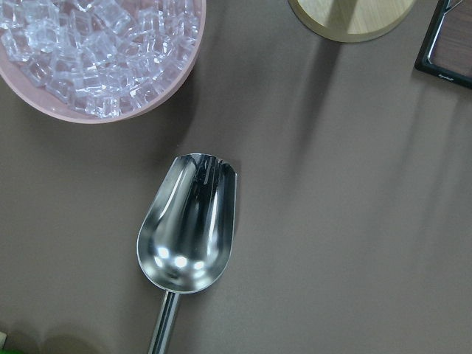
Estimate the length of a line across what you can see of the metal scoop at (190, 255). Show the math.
Physical size ≈ 9.6 cm
Edge pixels: (137, 250), (228, 259)
Apparent size = √((228 - 137)² + (259 - 250)²) = 91 px
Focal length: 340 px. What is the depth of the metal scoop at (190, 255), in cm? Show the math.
Distance from the camera = focal length · physical size / apparent size = 340 · 9.6 / 91 = 35.9 cm
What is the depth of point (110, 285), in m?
0.399
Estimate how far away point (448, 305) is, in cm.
38.5
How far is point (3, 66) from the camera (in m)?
0.303
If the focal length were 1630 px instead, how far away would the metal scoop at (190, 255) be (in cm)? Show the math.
Distance from the camera = focal length · physical size / apparent size = 1630 · 9.6 / 91 = 172.0 cm
